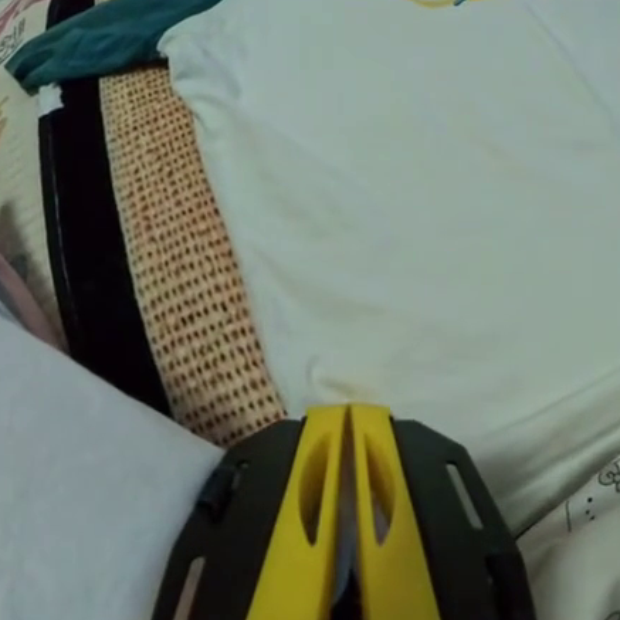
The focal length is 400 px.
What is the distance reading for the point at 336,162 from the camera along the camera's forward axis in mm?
290

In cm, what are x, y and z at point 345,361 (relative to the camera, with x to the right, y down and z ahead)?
(2.2, 3.2, 24.8)

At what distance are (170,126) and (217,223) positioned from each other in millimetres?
127

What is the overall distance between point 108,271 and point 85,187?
3.92 inches

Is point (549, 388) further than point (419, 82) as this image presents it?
No

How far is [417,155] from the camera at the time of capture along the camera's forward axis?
291mm

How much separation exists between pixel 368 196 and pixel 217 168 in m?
0.118

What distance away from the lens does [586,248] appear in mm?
259

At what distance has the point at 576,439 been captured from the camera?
0.219 meters

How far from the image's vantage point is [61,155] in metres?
0.358

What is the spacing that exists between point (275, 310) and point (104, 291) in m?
0.150

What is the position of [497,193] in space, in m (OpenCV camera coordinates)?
(0.137, -0.093, 0.278)

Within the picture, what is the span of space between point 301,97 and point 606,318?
0.954ft

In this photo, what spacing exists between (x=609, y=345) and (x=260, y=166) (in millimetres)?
286

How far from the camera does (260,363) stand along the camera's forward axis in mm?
268

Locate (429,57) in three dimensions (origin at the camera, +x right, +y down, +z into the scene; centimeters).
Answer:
(10.3, -24.2, 33.2)

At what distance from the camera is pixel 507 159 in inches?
11.37

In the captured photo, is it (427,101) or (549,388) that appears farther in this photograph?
(427,101)

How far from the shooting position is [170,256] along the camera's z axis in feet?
1.002

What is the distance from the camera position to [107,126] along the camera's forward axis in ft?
1.187
